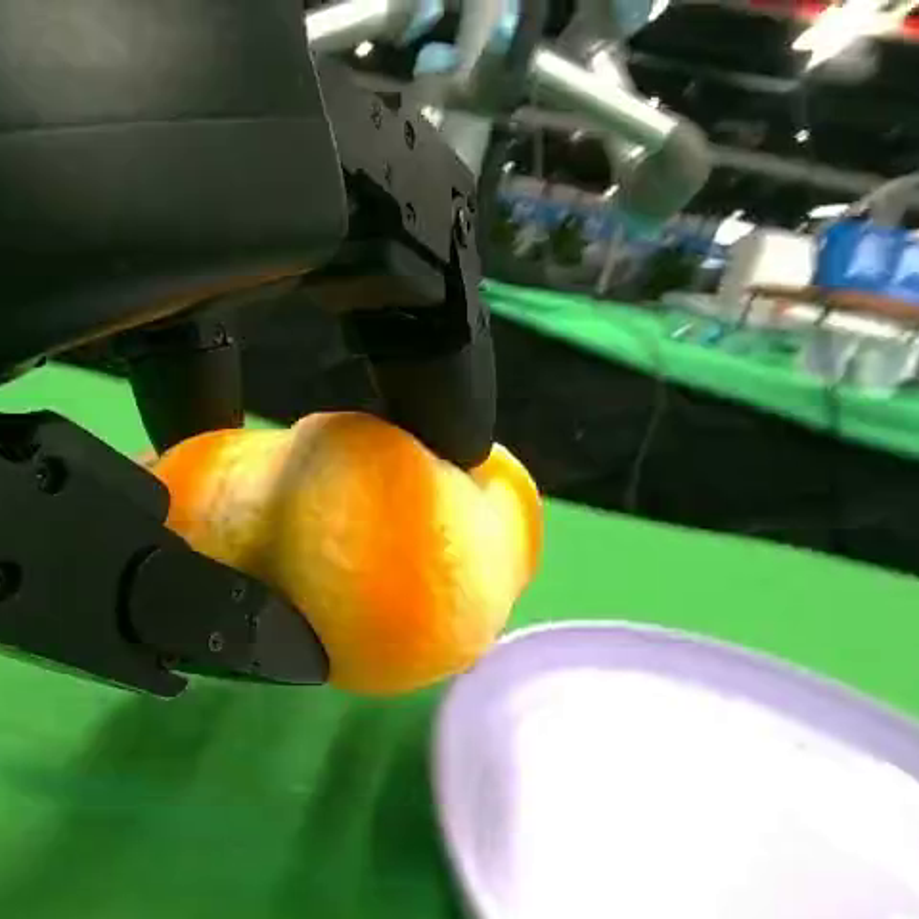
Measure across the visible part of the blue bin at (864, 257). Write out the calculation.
Actual size: about 7.0 cm
Edges: (887, 295), (898, 230)
Size in pixels = sqrt((898 - 887)^2 + (295 - 230)^2) = 66 px
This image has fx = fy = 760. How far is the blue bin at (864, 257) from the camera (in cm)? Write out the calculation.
Distance from the camera = focal length * actual size / size in pixels = 760 * 7.0 / 66 = 80.6 cm
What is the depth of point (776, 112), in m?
5.253
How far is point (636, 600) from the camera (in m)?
0.371
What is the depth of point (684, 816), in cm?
21.5
